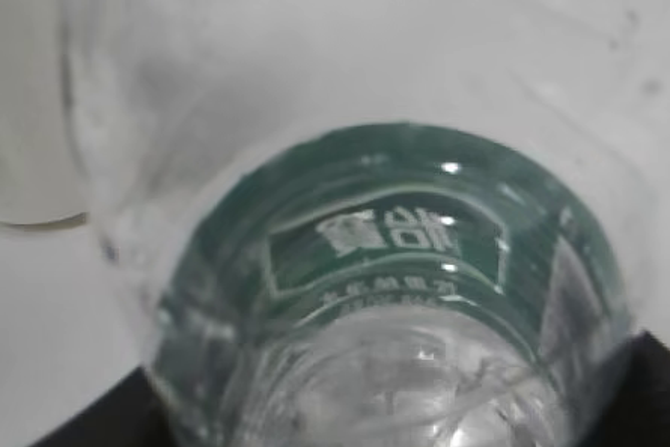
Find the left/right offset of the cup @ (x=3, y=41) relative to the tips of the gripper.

8.9 cm left

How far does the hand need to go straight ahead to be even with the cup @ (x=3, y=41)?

6.9 cm

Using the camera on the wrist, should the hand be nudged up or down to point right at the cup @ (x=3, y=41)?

up

